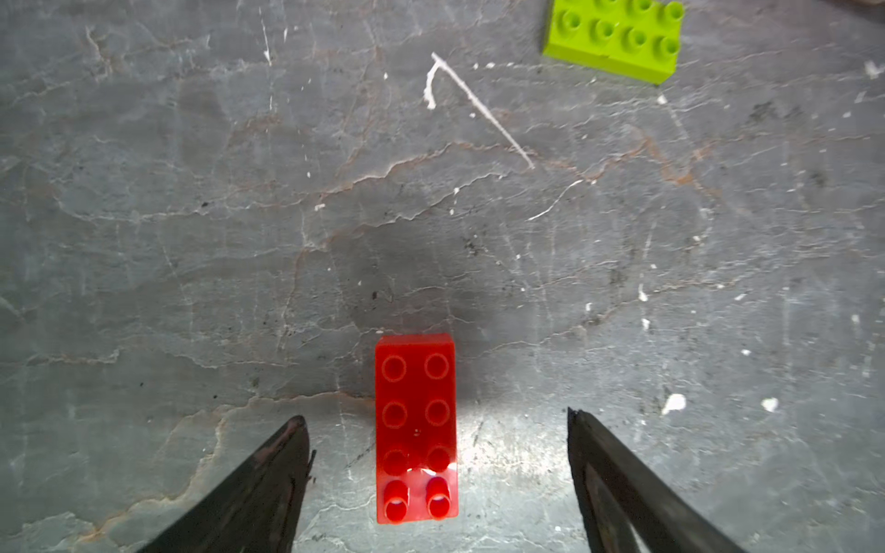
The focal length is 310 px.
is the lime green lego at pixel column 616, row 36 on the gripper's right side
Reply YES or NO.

YES.

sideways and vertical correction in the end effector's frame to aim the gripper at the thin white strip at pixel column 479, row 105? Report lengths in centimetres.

It's 2.0 centimetres right and 8.4 centimetres up in the gripper's frame.

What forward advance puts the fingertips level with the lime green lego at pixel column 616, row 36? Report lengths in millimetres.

113 millimetres along the approach axis.

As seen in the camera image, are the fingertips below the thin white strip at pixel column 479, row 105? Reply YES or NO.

YES.

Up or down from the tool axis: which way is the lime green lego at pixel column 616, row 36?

In the gripper's own frame, pointing straight at the lime green lego at pixel column 616, row 36 requires the gripper to move up.

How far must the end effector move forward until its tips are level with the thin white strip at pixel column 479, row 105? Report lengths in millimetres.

103 millimetres from the fingertips.

